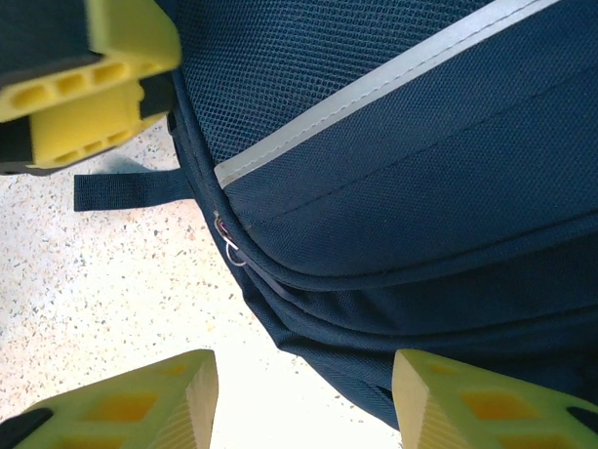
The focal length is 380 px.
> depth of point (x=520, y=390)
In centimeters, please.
6.9 cm
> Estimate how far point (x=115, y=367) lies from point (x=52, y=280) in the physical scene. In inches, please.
3.4 in
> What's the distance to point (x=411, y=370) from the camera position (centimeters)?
8.0 cm
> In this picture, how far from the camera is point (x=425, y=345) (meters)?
0.134 m
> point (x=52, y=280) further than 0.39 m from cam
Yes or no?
no
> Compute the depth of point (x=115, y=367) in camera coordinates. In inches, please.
10.2 in
